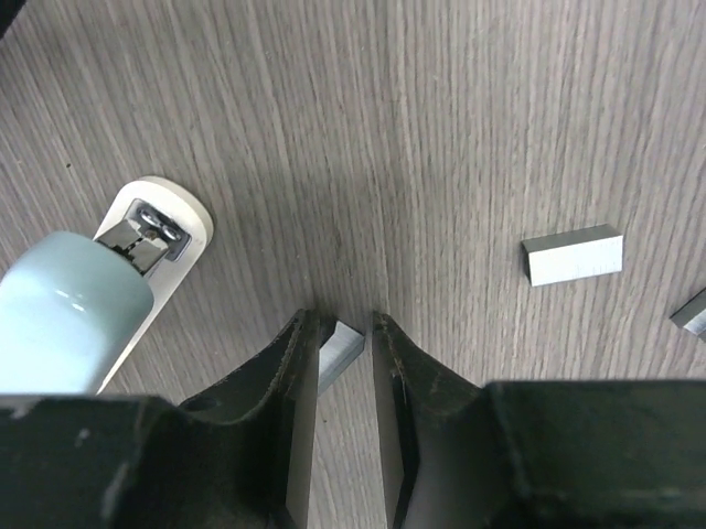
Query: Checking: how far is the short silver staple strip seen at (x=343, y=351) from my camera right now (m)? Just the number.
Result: 0.159
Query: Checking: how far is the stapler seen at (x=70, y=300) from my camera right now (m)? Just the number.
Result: 0.090
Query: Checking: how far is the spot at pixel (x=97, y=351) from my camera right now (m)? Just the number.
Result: 0.097
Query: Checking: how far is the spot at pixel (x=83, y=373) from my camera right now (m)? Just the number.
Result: 0.104
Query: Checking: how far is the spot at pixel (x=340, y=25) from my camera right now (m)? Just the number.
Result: 0.109
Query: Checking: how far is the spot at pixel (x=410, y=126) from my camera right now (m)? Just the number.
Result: 0.119
